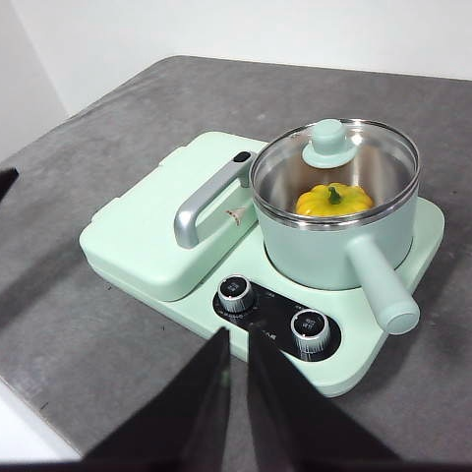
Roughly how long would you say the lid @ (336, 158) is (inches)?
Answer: 6.0 inches
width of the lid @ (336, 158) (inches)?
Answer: 3.9 inches
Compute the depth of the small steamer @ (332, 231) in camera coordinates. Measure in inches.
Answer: 14.7 inches
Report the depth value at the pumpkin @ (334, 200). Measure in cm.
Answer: 42.2 centimeters
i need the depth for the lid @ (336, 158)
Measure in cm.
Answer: 39.2 centimeters
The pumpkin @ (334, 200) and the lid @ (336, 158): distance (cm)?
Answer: 4.6 centimeters
